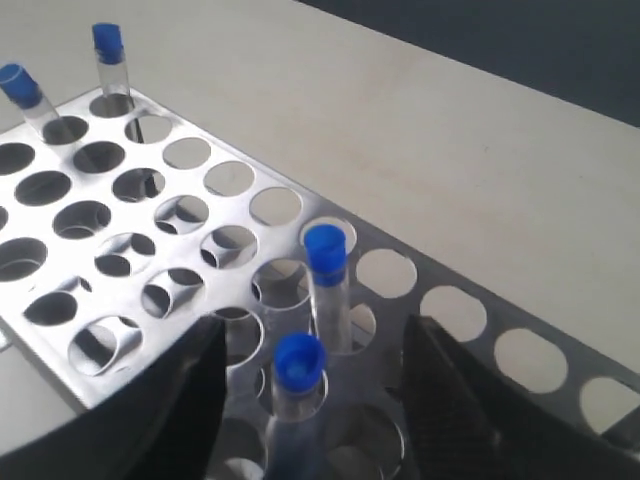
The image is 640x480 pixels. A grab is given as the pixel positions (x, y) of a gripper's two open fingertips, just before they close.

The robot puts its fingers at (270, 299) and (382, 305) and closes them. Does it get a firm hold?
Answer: Yes

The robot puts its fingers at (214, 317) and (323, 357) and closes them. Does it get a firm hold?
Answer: No

